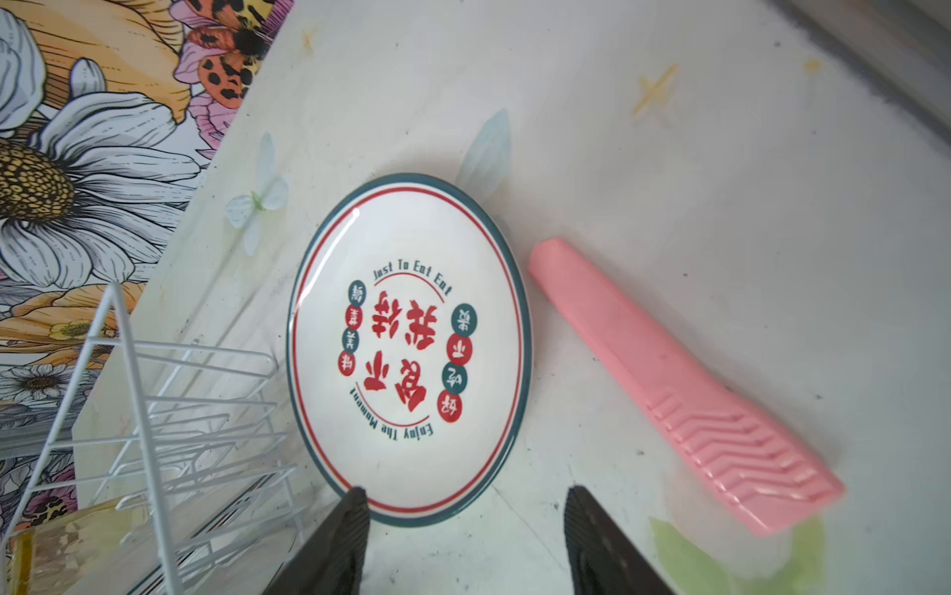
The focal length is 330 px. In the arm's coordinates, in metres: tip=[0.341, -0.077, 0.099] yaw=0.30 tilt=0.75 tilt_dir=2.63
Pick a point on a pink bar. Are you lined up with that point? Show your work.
Pink bar: at (767, 478)
Spot straight below the gripper: (557, 426)
Gap right in the picture ≈ 0.080 m
Gap up in the picture ≈ -0.003 m
Picture right, in the arm's axes = (cos(yaw), sin(yaw)) = (cos(0.30), sin(0.30)) = (0.955, 0.296)
Picture up, in the arm's axes = (-sin(yaw), cos(yaw)) = (-0.296, 0.955)
Move = gap right × picture right + gap up × picture up = 0.080 × (0.955, 0.296) + (-0.003) × (-0.296, 0.955) = (0.077, 0.021) m
Goal = tip + move = (0.341, -0.077) + (0.077, 0.021) = (0.418, -0.056) m
Length of the move = √(0.077² + 0.021²) = 0.080 m
Lined up (within 0.02 m)? 0.080 ≥ 0.02, so no
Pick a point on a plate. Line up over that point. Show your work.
Plate: at (411, 327)
Spot straight below the gripper: (557, 426)
Gap right in the picture ≈ -0.092 m
Gap up in the picture ≈ 0.049 m
Picture right, in the arm's axes = (cos(yaw), sin(yaw)) = (cos(0.30), sin(0.30)) = (0.955, 0.296)
Picture up, in the arm's axes = (-sin(yaw), cos(yaw)) = (-0.296, 0.955)
Move = gap right × picture right + gap up × picture up = -0.092 × (0.955, 0.296) + 0.049 × (-0.296, 0.955) = (-0.102, 0.020) m
Goal = tip + move = (0.341, -0.077) + (-0.102, 0.020) = (0.239, -0.057) m
Length of the move = √((-0.102)² + 0.020²) = 0.104 m
Lined up to begin with (within 0.02 m)? 0.104 ≥ 0.02, so no
